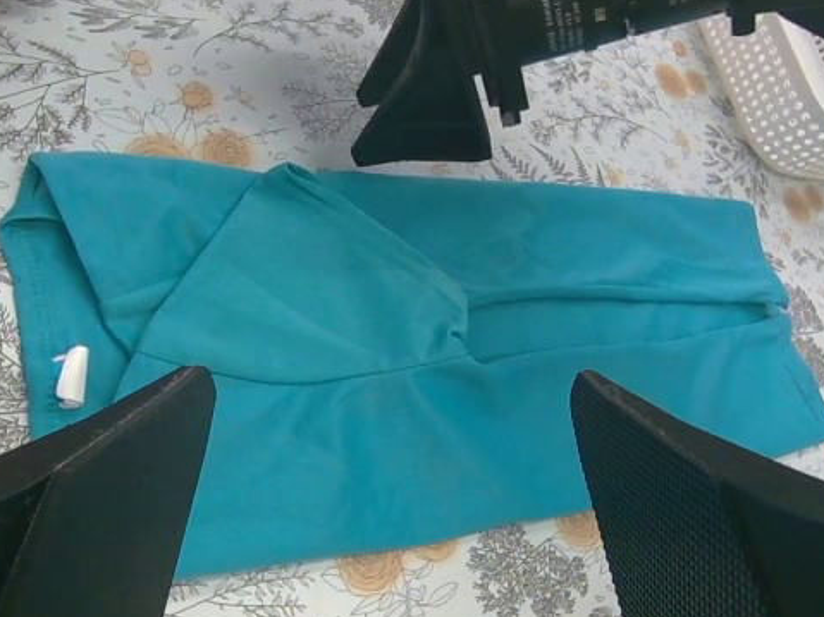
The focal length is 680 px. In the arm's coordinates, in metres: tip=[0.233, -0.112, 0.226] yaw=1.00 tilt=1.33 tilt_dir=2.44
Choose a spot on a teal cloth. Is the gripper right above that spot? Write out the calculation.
Teal cloth: pixel (393, 330)
Spot straight below the gripper: (181, 499)
Gap right in the picture ≈ 0.096 m
Gap up in the picture ≈ 0.094 m
Picture right, in the arm's axes = (cos(yaw), sin(yaw)) = (cos(1.00), sin(1.00)) = (0.540, 0.841)
Picture up, in the arm's axes = (-sin(yaw), cos(yaw)) = (-0.841, 0.540)
Move = gap right * picture right + gap up * picture up = 0.096 * (0.540, 0.841) + 0.094 * (-0.841, 0.540) = (-0.027, 0.131) m
Target = tip + move = (0.233, -0.112) + (-0.027, 0.131) = (0.206, 0.019) m
Distance to move = sqrt((-0.027)^2 + 0.131^2) = 0.134 m
Lined up (within 0.02 m)? 0.134 >= 0.02, so no
